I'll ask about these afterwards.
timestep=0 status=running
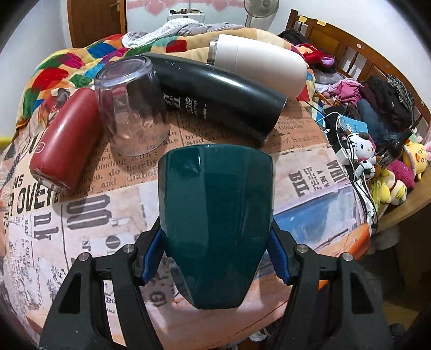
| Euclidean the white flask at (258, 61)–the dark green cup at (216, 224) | 7.8 inches. |
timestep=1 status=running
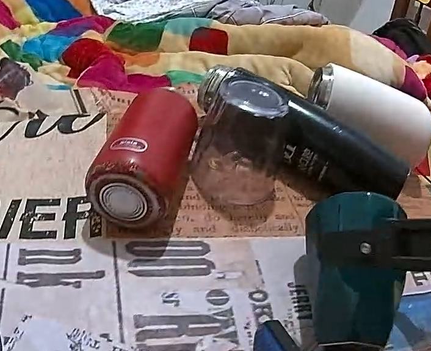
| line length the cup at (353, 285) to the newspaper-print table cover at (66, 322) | 6.6 inches. |
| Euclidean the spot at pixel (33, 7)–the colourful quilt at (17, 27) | 4.6 inches. |
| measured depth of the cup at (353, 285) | 7.5 inches. |
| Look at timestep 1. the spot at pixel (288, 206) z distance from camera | 12.5 inches. |
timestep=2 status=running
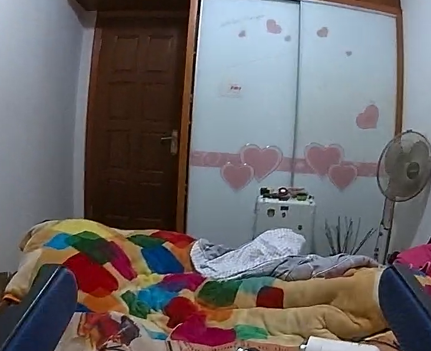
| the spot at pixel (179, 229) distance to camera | 97.3 inches. |
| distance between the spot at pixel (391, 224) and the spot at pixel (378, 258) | 14.6 inches. |
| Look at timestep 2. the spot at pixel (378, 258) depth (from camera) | 87.6 inches. |
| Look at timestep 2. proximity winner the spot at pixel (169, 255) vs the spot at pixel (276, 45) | The spot at pixel (169, 255). |
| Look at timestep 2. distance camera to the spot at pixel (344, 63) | 93.3 inches. |
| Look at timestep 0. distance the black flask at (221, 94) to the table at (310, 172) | 5.2 inches. |
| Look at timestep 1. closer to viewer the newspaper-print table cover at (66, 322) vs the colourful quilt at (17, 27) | The newspaper-print table cover. |
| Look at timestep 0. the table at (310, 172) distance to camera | 6.8 inches. |
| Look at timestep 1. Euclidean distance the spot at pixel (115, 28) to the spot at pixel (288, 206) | 26.0 inches. |
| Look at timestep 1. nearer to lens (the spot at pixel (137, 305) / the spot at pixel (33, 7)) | The spot at pixel (137, 305). |
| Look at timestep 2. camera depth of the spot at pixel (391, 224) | 96.7 inches. |
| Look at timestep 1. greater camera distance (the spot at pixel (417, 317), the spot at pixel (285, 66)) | The spot at pixel (285, 66). |
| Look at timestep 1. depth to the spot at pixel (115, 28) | 31.2 inches. |
